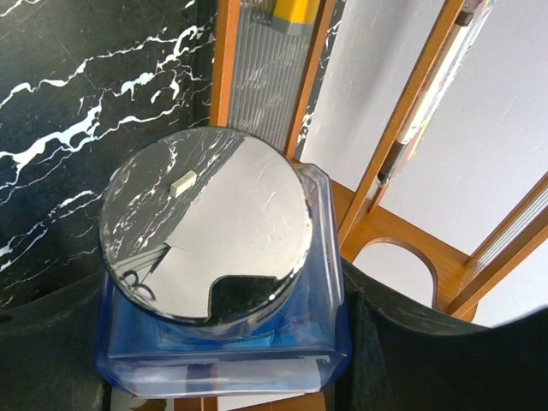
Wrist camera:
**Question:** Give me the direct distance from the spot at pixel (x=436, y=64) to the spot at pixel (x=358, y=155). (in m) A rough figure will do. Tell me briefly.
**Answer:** Around 0.37 m.

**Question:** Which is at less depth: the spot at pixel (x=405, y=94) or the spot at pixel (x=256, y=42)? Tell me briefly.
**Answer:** The spot at pixel (x=405, y=94) is in front.

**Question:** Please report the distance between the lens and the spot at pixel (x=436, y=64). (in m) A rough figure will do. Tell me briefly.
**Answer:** Looks like 0.26 m.

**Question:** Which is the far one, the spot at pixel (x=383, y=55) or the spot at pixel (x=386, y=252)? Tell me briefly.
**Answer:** The spot at pixel (x=386, y=252), it's more distant.

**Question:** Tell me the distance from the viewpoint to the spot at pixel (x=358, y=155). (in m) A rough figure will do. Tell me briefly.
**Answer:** Approximately 0.63 m.

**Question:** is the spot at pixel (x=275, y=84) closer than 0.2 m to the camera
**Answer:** No.

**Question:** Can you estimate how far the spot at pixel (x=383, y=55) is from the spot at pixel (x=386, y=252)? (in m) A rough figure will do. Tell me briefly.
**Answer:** Roughly 0.35 m in a straight line.

